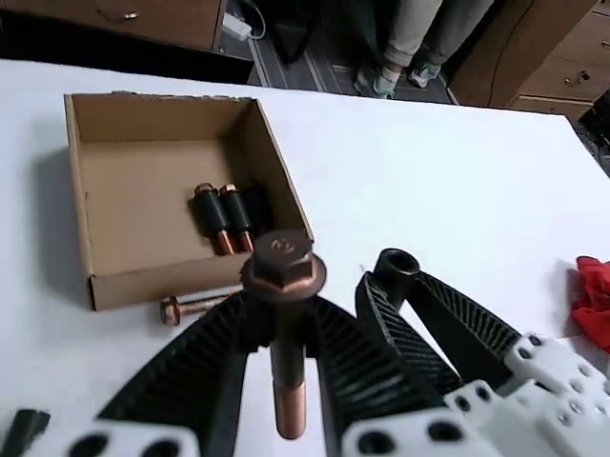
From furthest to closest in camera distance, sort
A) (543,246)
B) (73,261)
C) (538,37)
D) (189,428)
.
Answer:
1. (538,37)
2. (543,246)
3. (73,261)
4. (189,428)

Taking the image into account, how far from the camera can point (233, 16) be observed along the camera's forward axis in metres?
1.313

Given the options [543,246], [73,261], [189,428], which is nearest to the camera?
[189,428]

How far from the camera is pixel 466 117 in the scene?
0.536 meters

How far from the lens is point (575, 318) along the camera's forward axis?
1.346ft

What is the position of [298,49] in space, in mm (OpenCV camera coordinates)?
(3, -523, 1299)

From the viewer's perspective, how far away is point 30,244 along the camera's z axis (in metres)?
0.286

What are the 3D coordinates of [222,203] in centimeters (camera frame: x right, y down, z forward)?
(-5.8, -1.6, 33.2)

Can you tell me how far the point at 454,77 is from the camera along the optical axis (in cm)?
160.2

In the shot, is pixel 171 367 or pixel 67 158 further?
pixel 67 158

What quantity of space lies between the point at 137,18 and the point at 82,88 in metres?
0.657

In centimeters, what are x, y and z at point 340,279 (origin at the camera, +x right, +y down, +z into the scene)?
(3.5, 4.5, 35.4)

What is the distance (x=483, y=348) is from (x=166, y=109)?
277 millimetres

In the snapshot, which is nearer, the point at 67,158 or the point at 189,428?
the point at 189,428

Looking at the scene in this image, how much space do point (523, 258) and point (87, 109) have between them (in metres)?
0.418

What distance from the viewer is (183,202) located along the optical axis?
1.107 feet

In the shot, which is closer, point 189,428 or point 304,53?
point 189,428

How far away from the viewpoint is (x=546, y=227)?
480 mm

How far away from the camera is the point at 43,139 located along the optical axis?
0.326 metres

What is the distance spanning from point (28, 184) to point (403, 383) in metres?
0.309

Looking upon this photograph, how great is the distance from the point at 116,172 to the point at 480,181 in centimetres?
37.3

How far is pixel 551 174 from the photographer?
1.759ft

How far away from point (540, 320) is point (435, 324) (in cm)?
28.5
